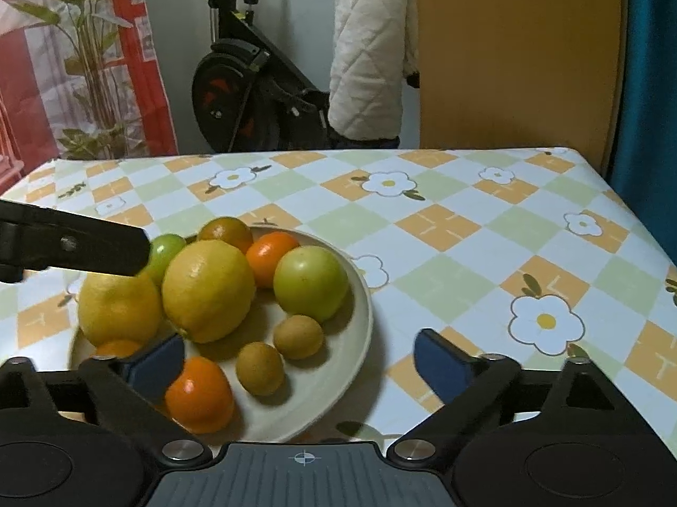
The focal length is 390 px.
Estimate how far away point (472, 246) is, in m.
0.292
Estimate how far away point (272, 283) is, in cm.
25.7
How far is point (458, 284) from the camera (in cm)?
26.1
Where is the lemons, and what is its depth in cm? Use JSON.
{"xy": [209, 290], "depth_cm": 21.3}
